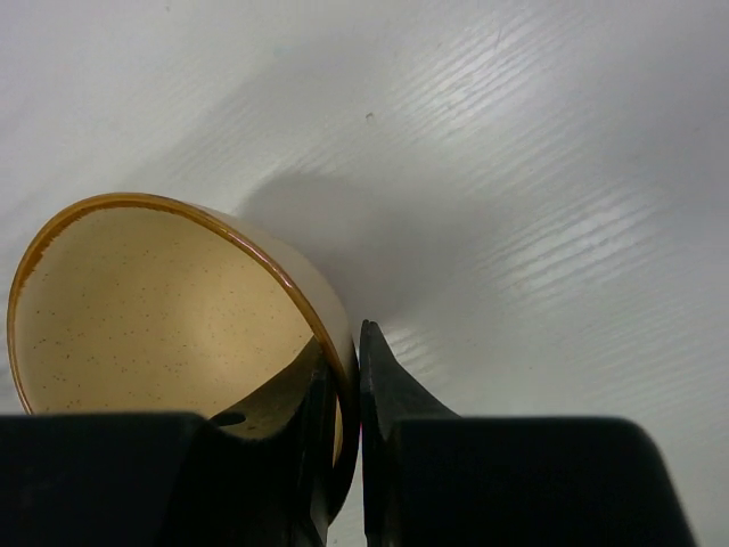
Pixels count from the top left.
In camera coordinates, pixel (401, 402) has a depth of eight centimetres.
The range from the camera to pixel (677, 349) is seventeen centimetres.
As far as I can tell, pixel (132, 120) is eighteen centimetres from the camera.
The distance from the camera to pixel (220, 180) is nineteen centimetres.
As far as I can tell, pixel (265, 182) is eighteen centimetres from the camera.
Measured from the camera, pixel (627, 403) is eighteen centimetres away.
Between pixel (220, 180) and pixel (132, 120), the distance is four centimetres.
